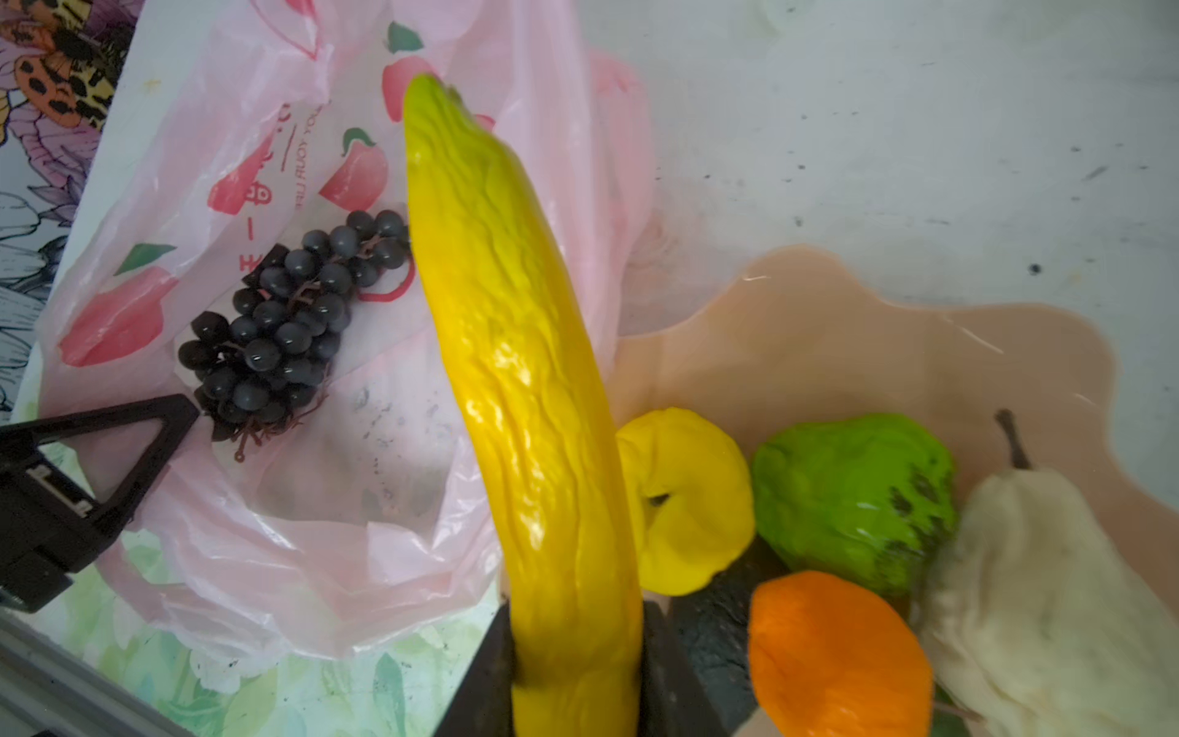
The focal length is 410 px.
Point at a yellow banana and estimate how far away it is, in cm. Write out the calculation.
Pixel: (517, 354)
Endpoints: (465, 419), (603, 390)
Apparent size = sqrt((603 - 465)**2 + (419 - 390)**2) = 141 px
True size ~ 2.4 cm
Depth = focal length * true size / apparent size = 410 * 2.4 / 141 = 7.0 cm
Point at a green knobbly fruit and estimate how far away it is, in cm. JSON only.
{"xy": [853, 482], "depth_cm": 14.5}
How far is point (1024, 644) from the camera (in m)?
0.124
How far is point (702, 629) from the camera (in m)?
0.170
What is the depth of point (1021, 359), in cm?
15.3
